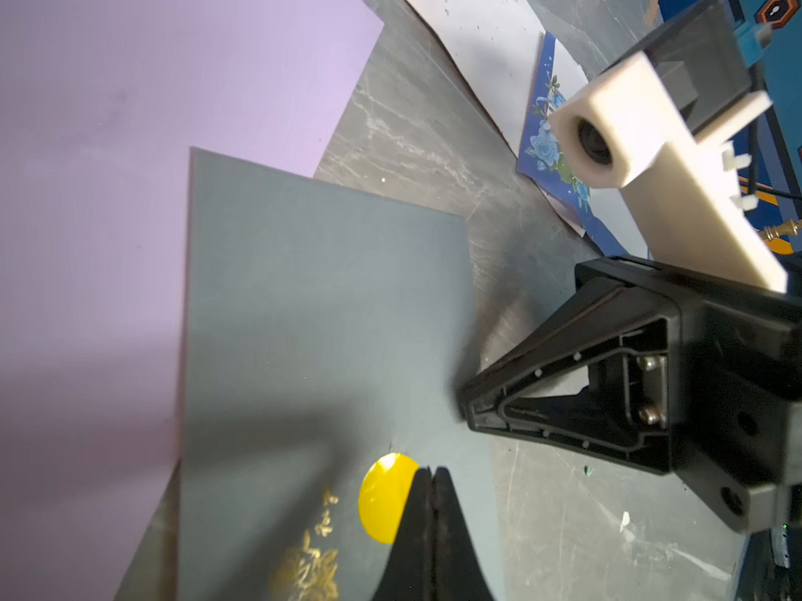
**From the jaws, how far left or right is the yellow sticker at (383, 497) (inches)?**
0.7 in to the left

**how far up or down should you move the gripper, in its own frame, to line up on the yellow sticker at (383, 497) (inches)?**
0.8 in down

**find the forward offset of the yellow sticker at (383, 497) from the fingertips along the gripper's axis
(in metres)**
approximately 0.011 m

